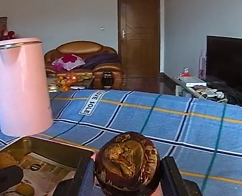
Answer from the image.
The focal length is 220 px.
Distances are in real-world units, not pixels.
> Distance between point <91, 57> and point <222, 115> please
343.9 cm
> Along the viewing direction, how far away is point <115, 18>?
420.6 cm
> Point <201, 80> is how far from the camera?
223.1 cm
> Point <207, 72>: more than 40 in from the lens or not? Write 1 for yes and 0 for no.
1
